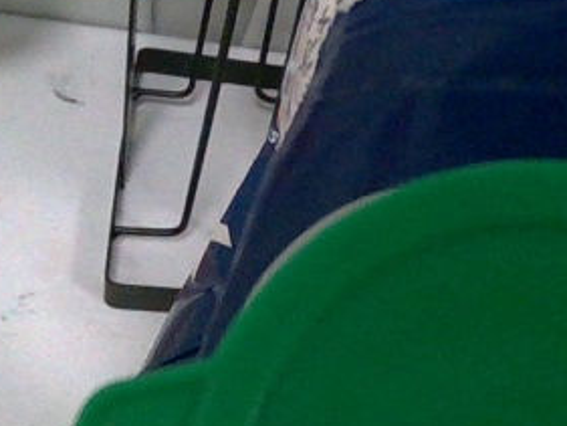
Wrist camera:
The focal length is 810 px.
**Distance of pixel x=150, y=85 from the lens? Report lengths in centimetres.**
36.7 centimetres.

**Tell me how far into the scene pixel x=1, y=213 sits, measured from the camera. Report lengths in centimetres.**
30.6 centimetres.

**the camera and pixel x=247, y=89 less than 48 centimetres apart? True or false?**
True.

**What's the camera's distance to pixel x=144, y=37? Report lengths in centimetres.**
37.9 centimetres.

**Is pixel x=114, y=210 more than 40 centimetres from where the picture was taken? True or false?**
False.

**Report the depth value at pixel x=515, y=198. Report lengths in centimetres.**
4.8 centimetres.

